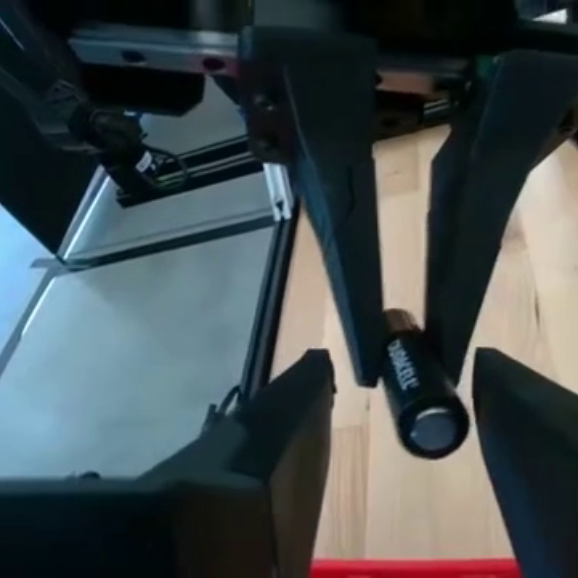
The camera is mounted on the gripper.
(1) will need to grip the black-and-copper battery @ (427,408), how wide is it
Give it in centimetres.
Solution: Approx. 1.2 cm.
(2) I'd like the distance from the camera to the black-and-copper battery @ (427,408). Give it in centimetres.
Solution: Approx. 9.6 cm.
